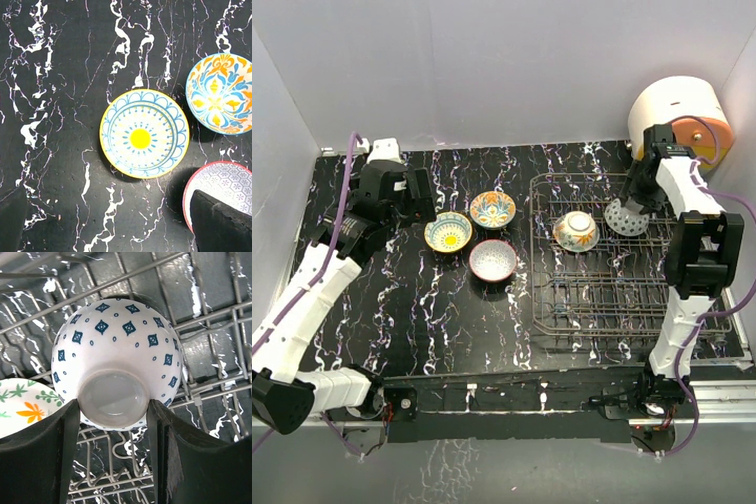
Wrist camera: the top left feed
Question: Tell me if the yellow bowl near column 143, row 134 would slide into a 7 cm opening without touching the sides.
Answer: no

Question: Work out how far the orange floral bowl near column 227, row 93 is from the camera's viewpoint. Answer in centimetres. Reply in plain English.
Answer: Seen from the camera, the orange floral bowl near column 227, row 93 lies at a depth of 43.5 cm.

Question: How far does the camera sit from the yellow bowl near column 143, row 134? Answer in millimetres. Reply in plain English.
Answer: From the lens, the yellow bowl near column 143, row 134 is about 419 mm away.

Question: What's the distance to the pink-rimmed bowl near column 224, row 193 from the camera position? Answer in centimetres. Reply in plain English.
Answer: The distance from the camera to the pink-rimmed bowl near column 224, row 193 is 39.4 cm.

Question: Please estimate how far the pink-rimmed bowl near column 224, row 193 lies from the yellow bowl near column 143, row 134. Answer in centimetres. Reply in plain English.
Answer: The distance separating the pink-rimmed bowl near column 224, row 193 and the yellow bowl near column 143, row 134 is roughly 14.4 cm.

